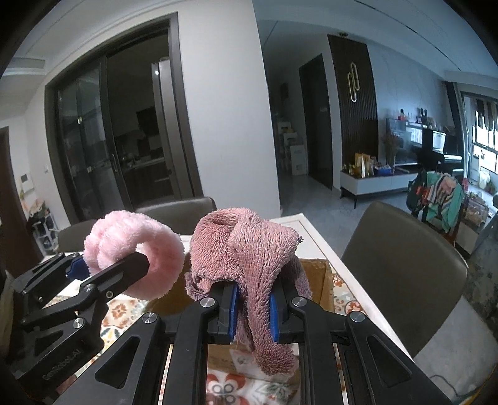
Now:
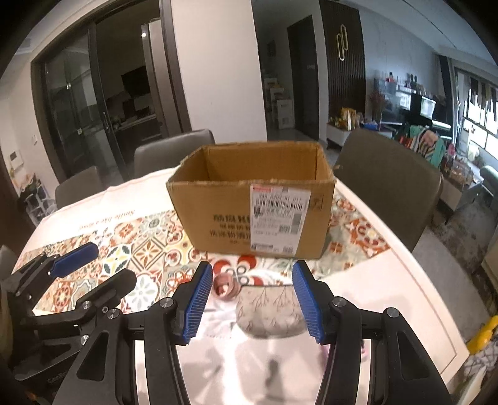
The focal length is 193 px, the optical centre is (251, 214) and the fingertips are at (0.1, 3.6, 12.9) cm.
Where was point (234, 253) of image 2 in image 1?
[222, 370]
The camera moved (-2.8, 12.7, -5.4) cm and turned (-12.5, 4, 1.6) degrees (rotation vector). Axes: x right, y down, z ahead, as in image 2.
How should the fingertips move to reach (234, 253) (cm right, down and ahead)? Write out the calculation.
Match in image 1: (222, 370)
Lens distortion: too large to triangulate
Depth: about 32.7 cm
Right of the camera: about -3.0 cm
Down from the camera: about 6.7 cm
From the fingertips = (right, down, depth) - fingertips = (-3.0, 6.7, 32.7) - (0.1, 3.6, 12.9) = (-3.1, 3.1, 19.8) cm
Is that point where the fingertips would close? no
